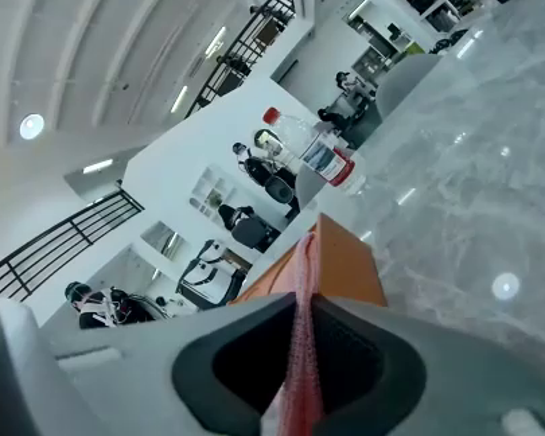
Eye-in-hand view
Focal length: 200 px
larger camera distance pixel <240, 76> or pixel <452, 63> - pixel <240, 76>
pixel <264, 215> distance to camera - 3.91 metres
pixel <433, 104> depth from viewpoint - 0.27 metres
